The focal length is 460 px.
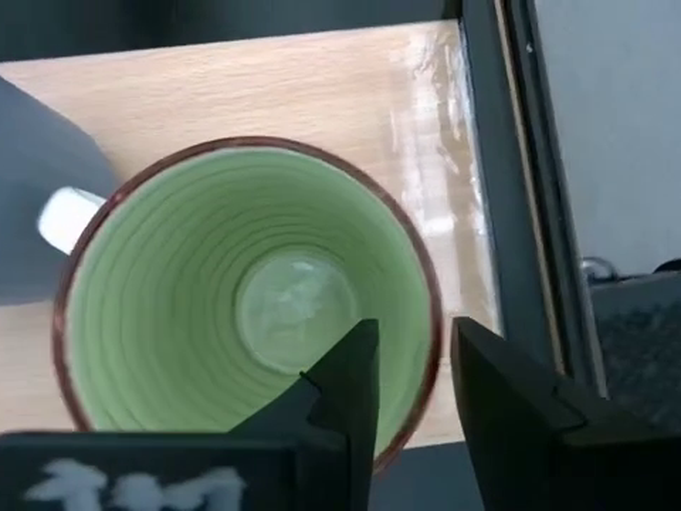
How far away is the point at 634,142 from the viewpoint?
1.160 metres

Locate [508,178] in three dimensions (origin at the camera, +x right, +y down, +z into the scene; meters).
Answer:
(0.088, -0.040, 0.234)

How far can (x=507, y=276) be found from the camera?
22.6cm

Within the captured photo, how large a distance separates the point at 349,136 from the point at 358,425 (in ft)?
0.582

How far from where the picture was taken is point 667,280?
1.992ft

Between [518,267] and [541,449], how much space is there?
186 millimetres

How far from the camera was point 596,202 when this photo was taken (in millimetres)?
1148

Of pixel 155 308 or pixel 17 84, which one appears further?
pixel 17 84

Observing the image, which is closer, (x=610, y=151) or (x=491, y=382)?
(x=491, y=382)

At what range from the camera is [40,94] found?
0.762ft

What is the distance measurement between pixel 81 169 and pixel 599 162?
1265 mm

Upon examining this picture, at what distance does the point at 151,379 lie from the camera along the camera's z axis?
121 mm

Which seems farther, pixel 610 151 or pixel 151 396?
pixel 610 151

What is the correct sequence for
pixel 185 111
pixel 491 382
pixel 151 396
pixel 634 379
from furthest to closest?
pixel 634 379
pixel 185 111
pixel 151 396
pixel 491 382

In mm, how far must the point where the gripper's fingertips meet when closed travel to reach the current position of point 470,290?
118

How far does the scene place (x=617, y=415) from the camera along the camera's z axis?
0.059 meters

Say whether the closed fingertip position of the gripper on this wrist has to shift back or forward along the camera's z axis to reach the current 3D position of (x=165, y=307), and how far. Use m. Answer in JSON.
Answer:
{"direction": "forward", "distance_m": 0.024}

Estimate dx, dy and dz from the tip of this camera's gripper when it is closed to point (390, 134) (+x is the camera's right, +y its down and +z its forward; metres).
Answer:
(0.008, -0.079, 0.116)

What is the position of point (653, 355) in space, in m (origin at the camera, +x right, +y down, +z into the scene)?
(0.430, 0.137, 0.598)

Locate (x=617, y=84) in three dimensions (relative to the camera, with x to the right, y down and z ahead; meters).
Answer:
(0.740, -0.456, 1.172)

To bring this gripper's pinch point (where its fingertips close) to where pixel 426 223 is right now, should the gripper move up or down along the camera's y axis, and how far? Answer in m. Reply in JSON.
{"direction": "up", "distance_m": 0.035}

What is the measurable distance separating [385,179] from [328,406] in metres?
0.170

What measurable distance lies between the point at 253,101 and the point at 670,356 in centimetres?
65.6

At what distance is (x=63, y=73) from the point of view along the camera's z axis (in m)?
0.233

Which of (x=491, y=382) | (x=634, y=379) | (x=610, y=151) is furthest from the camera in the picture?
(x=610, y=151)

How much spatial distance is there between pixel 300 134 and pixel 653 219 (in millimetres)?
1245

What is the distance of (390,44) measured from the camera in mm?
229
